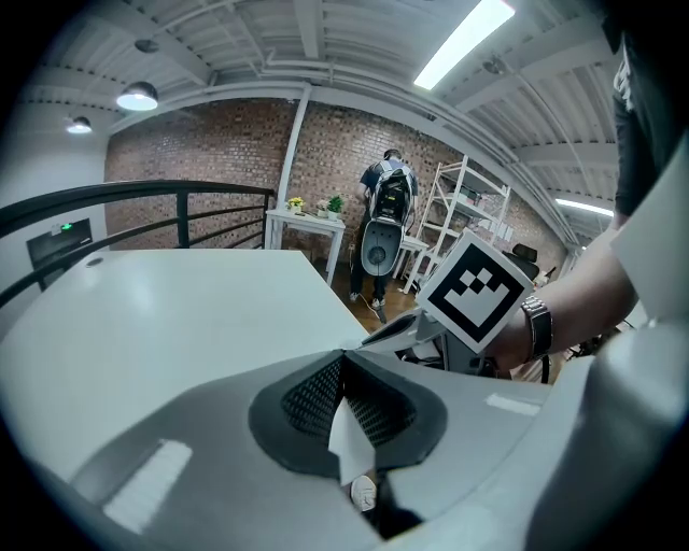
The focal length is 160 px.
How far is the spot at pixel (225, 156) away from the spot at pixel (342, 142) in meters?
1.74m
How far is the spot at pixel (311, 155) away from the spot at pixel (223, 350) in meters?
2.50m
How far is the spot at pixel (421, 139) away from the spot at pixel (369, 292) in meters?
2.40m
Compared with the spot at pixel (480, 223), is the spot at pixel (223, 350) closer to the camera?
yes
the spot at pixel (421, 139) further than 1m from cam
yes
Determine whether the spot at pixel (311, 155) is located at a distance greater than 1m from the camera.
yes
